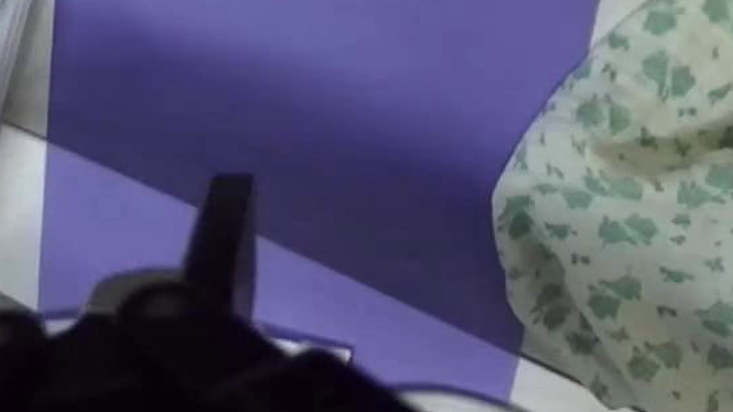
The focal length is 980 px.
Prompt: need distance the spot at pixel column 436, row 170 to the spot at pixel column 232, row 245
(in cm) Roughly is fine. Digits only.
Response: 35

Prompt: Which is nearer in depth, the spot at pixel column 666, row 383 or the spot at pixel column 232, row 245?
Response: spot at pixel column 232, row 245

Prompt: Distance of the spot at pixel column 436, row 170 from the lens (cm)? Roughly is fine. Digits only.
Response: 48

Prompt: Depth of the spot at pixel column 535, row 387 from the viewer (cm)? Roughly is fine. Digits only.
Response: 52

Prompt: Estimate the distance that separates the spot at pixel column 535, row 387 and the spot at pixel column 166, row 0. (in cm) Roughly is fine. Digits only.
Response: 27

